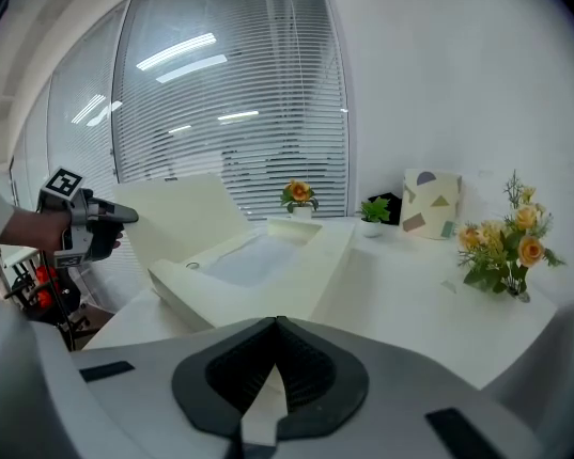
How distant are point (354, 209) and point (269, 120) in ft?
1.56

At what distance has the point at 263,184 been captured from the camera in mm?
625

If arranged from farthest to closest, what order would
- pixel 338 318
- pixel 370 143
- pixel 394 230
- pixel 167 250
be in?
pixel 370 143 > pixel 394 230 > pixel 167 250 > pixel 338 318

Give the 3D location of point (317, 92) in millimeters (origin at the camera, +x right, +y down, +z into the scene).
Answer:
(125, -530, 518)

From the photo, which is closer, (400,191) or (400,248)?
(400,248)

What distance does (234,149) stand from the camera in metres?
0.58

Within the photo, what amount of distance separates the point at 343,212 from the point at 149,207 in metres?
0.66

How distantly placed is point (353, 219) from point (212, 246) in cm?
49.8

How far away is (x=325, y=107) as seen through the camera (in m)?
0.54

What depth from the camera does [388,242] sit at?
38.3 cm

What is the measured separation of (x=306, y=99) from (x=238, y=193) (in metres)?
0.46

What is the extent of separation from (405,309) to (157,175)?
0.92 m

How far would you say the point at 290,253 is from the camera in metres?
0.34

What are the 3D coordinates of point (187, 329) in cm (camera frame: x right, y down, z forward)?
(-12.5, 12.7, 16.2)

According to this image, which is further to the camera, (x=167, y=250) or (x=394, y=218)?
(x=394, y=218)

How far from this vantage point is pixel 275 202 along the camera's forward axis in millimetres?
647

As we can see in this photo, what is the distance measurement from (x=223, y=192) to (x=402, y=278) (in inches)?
18.79

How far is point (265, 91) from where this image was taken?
51.2cm

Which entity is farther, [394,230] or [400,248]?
[394,230]

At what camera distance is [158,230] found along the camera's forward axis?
0.947ft

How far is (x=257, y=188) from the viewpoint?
0.63 meters

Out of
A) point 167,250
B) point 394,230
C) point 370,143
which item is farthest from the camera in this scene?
point 370,143

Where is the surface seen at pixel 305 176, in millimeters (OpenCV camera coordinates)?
(72, -208, 619)
